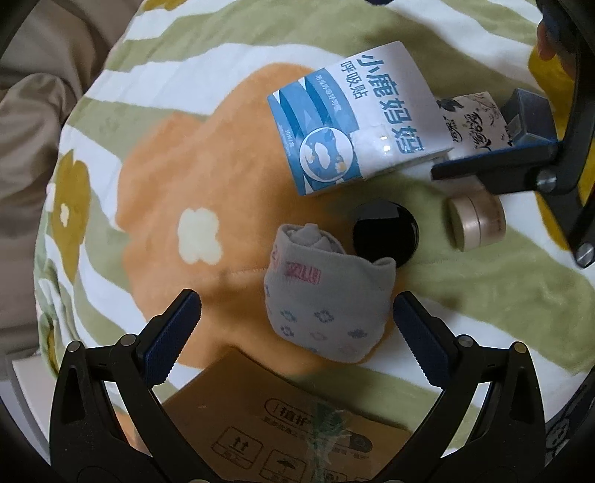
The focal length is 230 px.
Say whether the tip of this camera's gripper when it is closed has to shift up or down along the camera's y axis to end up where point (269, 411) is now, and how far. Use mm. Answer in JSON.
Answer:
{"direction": "down", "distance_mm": 80}

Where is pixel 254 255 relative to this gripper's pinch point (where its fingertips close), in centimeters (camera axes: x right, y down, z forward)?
(-2.5, -1.9, 0.5)

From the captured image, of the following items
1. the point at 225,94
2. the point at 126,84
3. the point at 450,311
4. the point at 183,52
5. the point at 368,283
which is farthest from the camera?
the point at 126,84

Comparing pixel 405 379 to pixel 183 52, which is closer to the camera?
pixel 405 379

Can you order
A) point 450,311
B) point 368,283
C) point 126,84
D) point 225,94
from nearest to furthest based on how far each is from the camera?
point 368,283 < point 450,311 < point 225,94 < point 126,84

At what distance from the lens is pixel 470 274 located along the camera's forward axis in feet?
0.363

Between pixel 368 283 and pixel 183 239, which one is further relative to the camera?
pixel 183 239

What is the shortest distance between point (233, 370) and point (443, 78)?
0.826 feet

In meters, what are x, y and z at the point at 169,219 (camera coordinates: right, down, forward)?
(-0.101, -0.008, 0.162)

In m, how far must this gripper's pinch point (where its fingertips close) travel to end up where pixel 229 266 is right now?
0.045

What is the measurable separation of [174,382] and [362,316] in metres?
0.214

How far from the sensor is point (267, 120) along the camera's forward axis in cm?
13.3

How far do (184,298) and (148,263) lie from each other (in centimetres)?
11.9

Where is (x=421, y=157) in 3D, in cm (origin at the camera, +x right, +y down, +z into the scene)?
(5.8, -3.3, 9.2)

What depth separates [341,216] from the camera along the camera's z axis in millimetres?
130

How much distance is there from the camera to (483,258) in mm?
108

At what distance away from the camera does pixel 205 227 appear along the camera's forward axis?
0.145 meters

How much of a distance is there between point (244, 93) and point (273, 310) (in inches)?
5.52

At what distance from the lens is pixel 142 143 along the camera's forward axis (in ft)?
0.593

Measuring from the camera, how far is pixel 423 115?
0.274 ft

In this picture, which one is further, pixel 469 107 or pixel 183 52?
pixel 183 52

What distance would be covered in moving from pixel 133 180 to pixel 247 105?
13.9 cm

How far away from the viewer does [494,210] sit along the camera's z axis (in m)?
0.093

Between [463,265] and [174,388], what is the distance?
0.942ft

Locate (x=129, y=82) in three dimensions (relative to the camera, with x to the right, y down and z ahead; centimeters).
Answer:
(-25.1, -22.0, 22.0)

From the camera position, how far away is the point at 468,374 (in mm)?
42

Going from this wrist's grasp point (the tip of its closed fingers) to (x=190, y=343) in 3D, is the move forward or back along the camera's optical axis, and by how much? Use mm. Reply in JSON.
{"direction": "forward", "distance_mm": 27}
